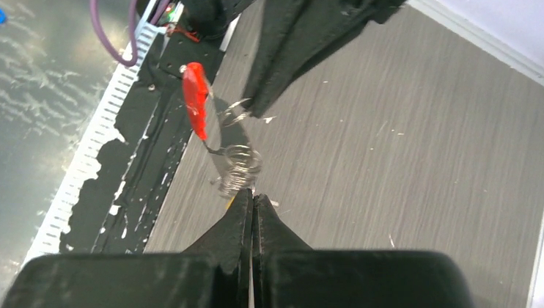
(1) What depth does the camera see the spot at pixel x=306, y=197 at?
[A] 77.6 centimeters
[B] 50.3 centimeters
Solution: B
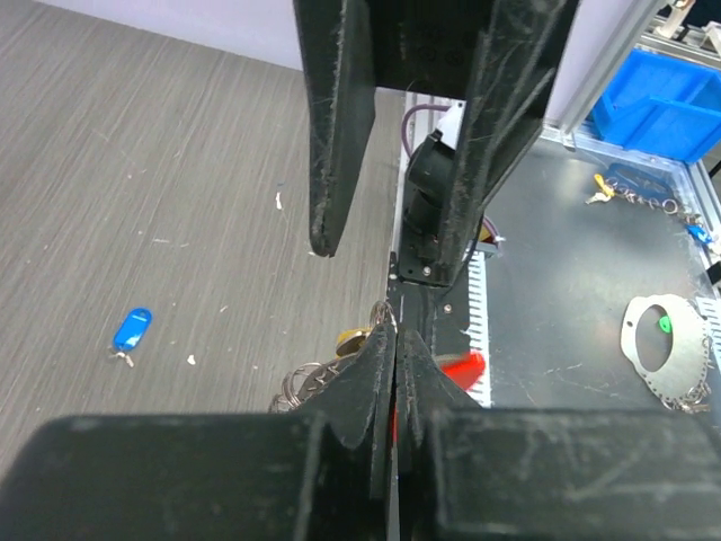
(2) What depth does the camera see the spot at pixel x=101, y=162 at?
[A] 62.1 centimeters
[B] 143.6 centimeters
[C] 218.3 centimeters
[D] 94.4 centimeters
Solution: A
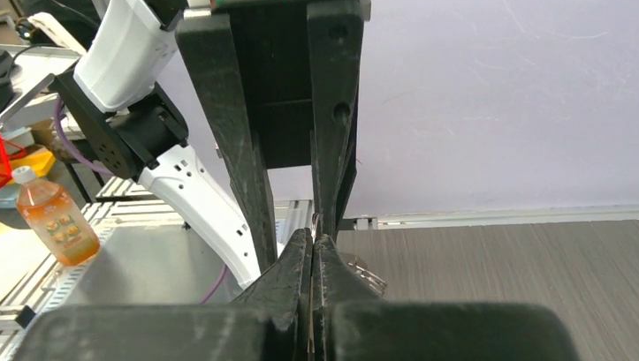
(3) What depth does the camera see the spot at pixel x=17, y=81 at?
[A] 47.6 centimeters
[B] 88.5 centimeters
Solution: A
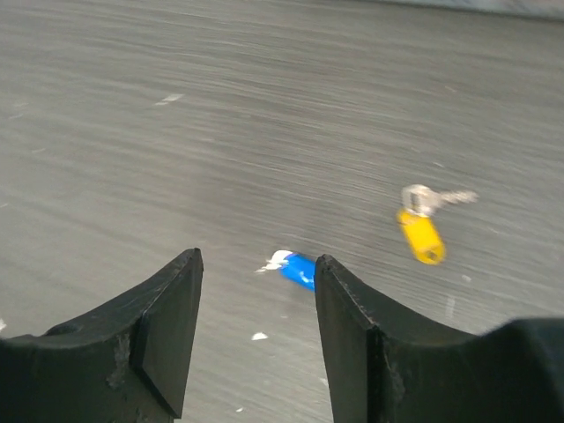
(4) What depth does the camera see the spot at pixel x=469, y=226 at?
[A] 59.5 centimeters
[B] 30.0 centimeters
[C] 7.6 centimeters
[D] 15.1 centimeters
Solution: B
